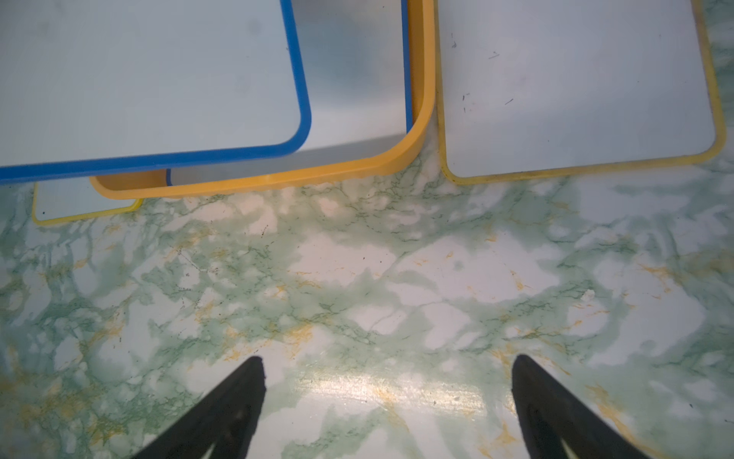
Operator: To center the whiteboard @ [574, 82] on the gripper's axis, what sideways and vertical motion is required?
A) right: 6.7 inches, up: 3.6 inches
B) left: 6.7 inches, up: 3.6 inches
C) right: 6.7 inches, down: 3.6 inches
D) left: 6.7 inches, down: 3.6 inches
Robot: A)
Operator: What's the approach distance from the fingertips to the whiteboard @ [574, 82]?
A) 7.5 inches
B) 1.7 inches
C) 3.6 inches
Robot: A)
